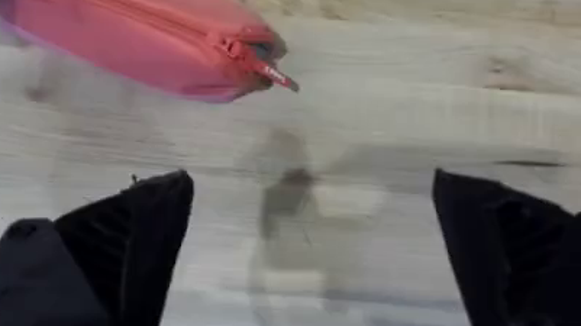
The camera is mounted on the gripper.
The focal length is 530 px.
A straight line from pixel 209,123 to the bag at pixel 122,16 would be 114 millimetres long.
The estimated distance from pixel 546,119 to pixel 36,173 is 417 millimetres.
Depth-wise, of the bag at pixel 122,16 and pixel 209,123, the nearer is the bag at pixel 122,16.
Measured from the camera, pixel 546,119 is 423 millimetres away.
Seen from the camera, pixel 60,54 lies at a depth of 442 millimetres.
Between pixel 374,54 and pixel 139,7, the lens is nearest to pixel 139,7.
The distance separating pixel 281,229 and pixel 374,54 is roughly 162 millimetres.
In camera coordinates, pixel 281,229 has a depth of 429 millimetres.
